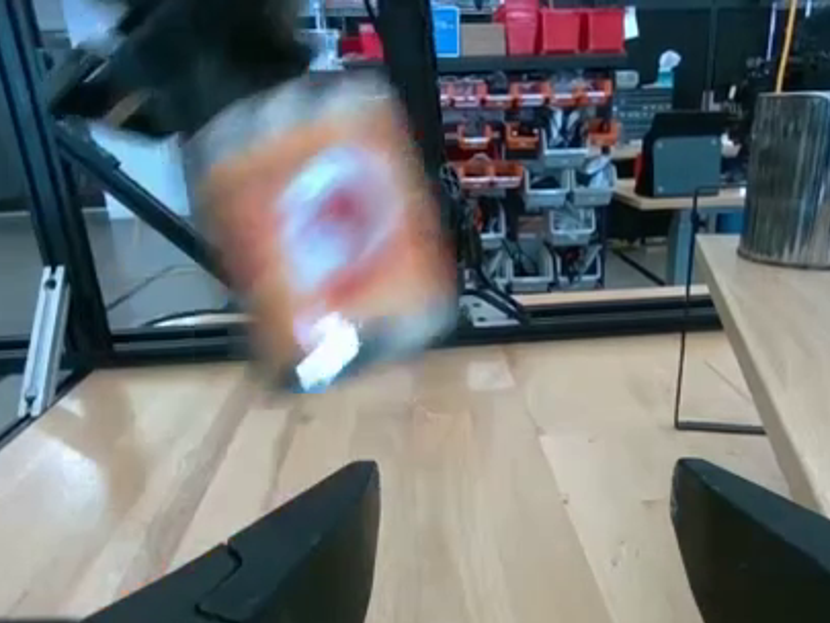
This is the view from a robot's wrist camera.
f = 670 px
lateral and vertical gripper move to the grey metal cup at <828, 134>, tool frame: Right by 17.6cm, then up by 5.1cm
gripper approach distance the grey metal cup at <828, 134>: 25.7cm
